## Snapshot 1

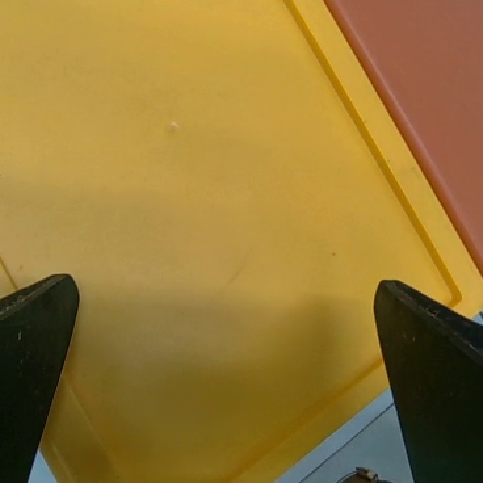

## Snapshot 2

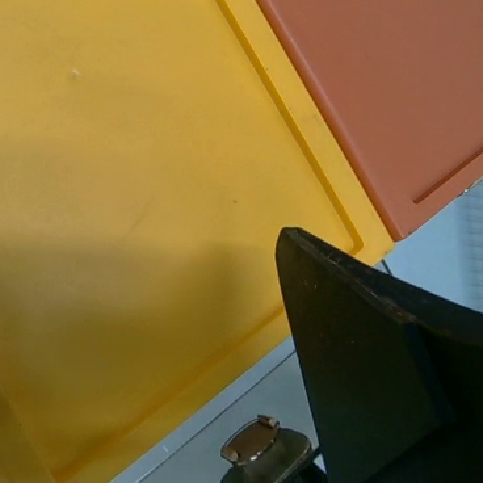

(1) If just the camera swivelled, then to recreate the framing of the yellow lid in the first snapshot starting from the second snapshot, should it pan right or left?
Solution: left
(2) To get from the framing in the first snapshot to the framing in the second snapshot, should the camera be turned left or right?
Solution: right
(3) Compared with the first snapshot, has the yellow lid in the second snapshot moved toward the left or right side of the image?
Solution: left
